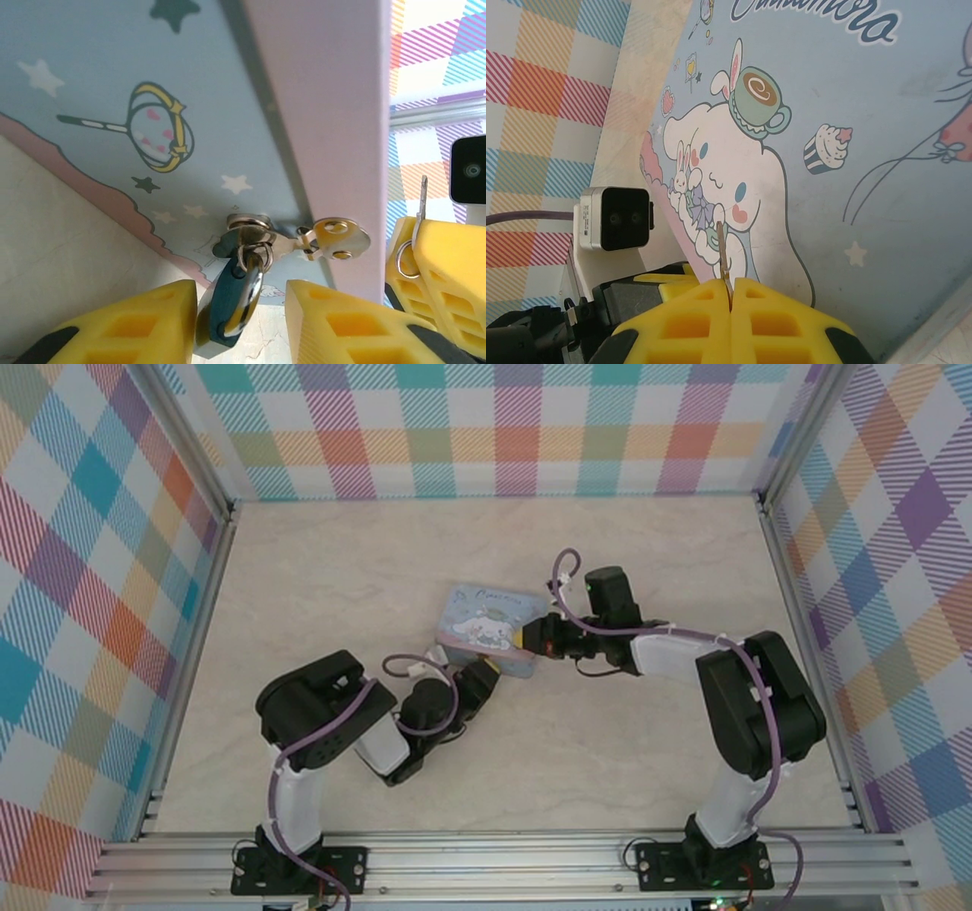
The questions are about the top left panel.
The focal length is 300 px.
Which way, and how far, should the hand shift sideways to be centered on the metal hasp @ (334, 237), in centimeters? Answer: 2.2 cm right
